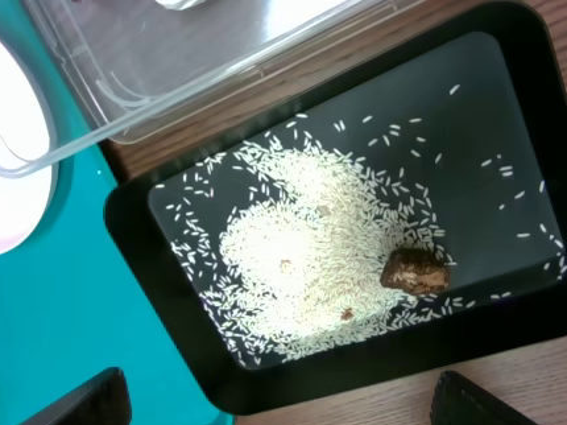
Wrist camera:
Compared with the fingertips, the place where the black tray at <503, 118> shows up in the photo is higher.
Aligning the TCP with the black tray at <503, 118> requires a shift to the right.
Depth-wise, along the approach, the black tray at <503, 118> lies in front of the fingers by 18.2 cm.
